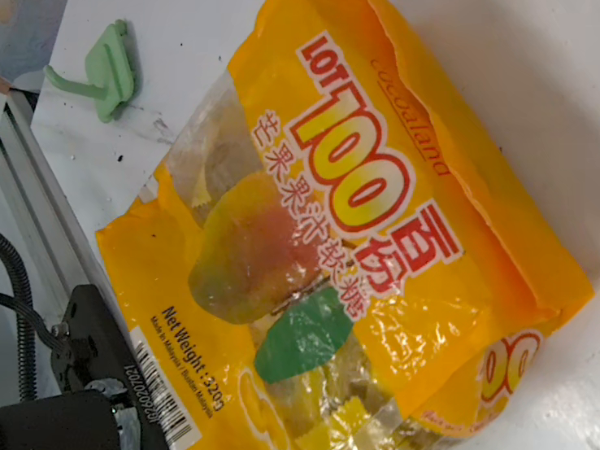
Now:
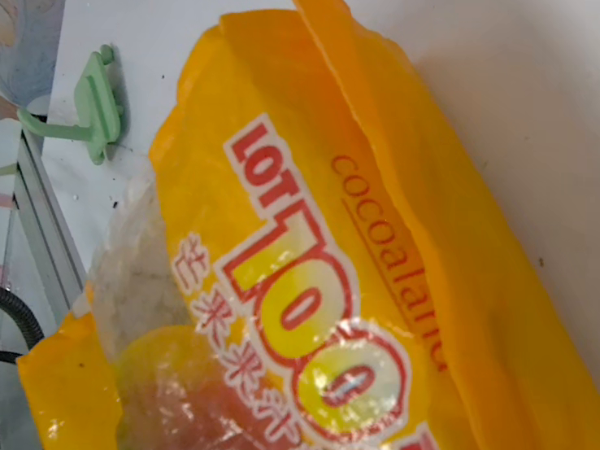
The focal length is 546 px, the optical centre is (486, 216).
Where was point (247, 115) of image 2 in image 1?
[313, 31]
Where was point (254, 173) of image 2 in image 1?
[317, 67]
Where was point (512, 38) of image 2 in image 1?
[484, 3]
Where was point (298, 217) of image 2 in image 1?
[347, 92]
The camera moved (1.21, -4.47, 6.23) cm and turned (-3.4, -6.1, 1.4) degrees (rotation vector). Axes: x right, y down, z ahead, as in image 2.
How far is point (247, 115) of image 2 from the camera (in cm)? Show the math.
Match in image 1: (313, 31)
Lens distortion: small, but non-square pixels can throw off triangulation
Estimated depth ≈ 10.9 cm
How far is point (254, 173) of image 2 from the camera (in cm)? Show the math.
Match in image 1: (317, 67)
Lens distortion: small, but non-square pixels can throw off triangulation
Estimated depth ≈ 10.7 cm
